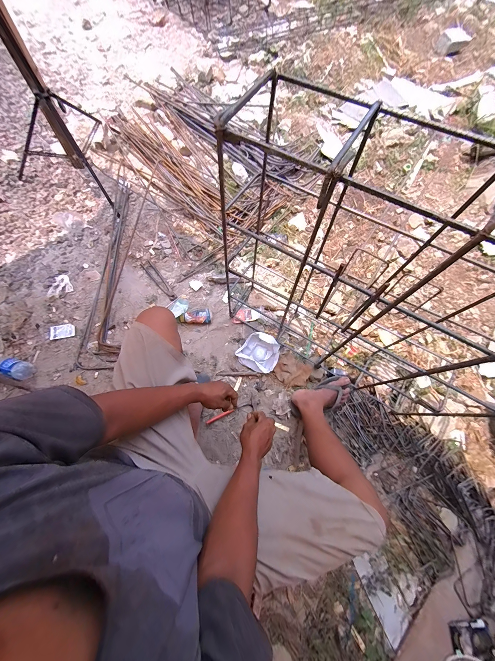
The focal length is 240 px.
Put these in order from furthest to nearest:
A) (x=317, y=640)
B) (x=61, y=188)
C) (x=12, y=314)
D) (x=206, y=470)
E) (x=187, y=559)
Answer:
1. (x=61, y=188)
2. (x=12, y=314)
3. (x=317, y=640)
4. (x=206, y=470)
5. (x=187, y=559)

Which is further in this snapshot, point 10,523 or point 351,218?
point 351,218

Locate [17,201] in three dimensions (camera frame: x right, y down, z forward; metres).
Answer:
(-1.115, -0.626, 1.171)

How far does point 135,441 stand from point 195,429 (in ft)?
1.031

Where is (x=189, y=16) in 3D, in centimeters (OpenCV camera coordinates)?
(-43.4, -234.7, 180.5)

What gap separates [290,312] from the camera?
3.561ft

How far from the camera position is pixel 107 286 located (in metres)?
1.074

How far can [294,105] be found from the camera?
5.002 feet

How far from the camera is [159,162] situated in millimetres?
1266

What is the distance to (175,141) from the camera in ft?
4.582

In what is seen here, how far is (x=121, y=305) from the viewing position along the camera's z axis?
3.417 feet

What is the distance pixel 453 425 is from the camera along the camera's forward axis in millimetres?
904

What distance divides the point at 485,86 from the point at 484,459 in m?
2.171

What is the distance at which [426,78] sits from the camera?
64.99 inches

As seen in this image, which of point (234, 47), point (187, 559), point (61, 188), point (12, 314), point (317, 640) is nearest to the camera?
point (187, 559)

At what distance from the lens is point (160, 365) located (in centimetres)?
57.5

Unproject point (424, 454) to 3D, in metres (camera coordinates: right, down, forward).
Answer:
(0.641, 0.450, 0.873)

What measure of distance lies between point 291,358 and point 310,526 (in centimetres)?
59.4

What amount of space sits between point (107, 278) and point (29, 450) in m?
0.997

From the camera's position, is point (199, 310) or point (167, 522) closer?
point (167, 522)

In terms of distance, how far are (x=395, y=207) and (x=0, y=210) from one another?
6.338 ft

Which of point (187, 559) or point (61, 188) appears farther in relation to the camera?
point (61, 188)

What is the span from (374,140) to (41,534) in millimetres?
1988
